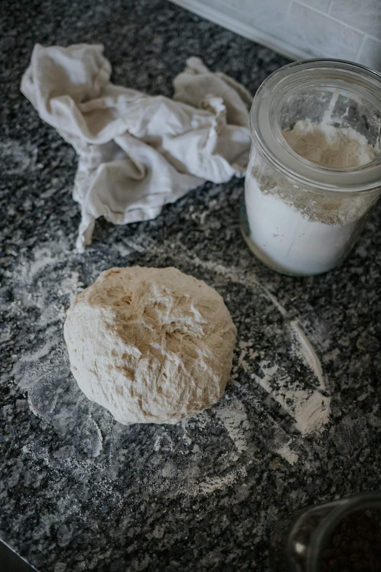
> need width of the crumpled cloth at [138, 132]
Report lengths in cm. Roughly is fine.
30 centimeters
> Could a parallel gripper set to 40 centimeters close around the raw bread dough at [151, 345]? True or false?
True
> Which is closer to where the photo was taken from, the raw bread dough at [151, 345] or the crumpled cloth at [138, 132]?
The raw bread dough
